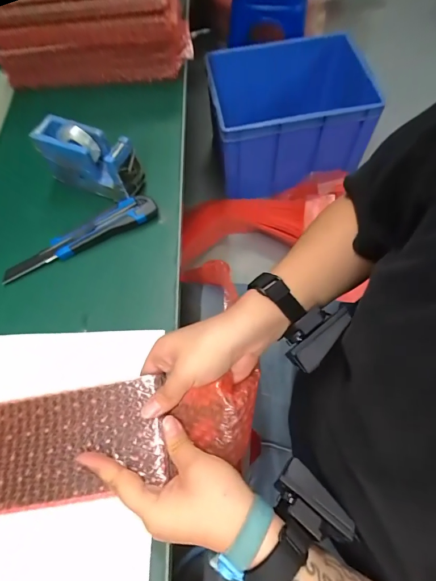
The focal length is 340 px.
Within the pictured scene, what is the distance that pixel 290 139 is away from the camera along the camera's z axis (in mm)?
1201

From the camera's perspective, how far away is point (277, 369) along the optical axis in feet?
1.581

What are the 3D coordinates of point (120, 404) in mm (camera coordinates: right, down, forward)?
(-94, 109, 327)

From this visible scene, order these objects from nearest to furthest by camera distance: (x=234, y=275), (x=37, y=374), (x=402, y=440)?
(x=402, y=440)
(x=37, y=374)
(x=234, y=275)

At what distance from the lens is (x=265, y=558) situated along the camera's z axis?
0.262 metres

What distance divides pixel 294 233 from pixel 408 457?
106.9 cm

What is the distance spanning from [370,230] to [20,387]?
0.413 m

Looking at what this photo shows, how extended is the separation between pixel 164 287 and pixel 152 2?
421 millimetres

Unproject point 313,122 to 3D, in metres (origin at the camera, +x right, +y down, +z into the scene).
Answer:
(0.315, -0.553, 1.121)

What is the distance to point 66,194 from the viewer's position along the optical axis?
57.4 centimetres

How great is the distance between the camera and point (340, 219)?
0.367m

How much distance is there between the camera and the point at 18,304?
0.434 metres

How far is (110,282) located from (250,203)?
0.835 meters

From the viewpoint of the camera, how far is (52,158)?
1.496 ft

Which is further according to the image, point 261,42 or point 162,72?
point 261,42

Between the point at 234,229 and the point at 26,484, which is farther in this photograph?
the point at 234,229

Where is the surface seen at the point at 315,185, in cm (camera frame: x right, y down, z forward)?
(35.4, -37.9, 122.9)

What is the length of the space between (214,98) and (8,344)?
3.819 feet

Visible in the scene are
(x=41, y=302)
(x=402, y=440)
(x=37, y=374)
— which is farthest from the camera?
(x=41, y=302)

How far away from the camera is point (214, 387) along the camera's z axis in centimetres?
30.5

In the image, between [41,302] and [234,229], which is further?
[234,229]

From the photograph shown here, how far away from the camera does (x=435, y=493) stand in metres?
0.190

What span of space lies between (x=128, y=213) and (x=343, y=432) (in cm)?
35.6
